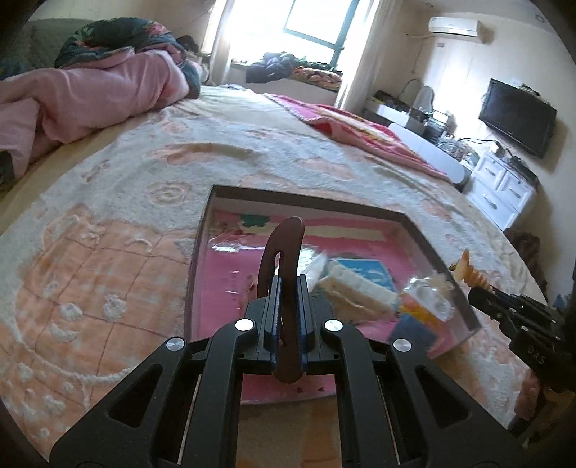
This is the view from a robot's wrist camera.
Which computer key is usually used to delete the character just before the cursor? The Backspace key
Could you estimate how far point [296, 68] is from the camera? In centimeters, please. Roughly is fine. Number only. 220
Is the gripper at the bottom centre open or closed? The gripper's fingers look closed together.
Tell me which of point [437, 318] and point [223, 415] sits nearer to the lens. point [223, 415]
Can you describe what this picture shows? A robot gripper with a dark brown, elongated object is over an open box of assorted items on a patterned bed, with another gripper at the right and a bright window behind.
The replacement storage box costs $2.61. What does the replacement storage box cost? The replacement storage box costs $2.61.
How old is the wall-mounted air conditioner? I can't tell the air conditioner's age from a photo.
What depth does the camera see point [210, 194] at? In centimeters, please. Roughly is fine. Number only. 23
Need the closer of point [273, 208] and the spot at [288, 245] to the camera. spot at [288, 245]
